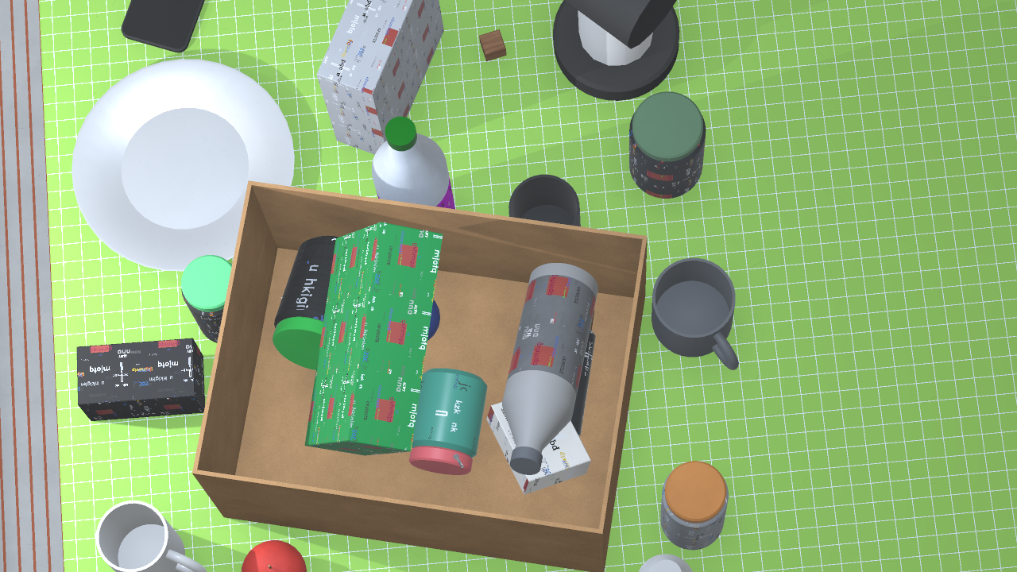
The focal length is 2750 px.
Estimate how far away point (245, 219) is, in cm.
272.8
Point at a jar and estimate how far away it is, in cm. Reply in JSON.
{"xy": [694, 505], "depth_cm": 269.8}
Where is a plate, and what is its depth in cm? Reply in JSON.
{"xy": [177, 160], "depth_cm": 297.1}
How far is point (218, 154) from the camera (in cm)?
297.1
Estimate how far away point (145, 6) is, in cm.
301.7
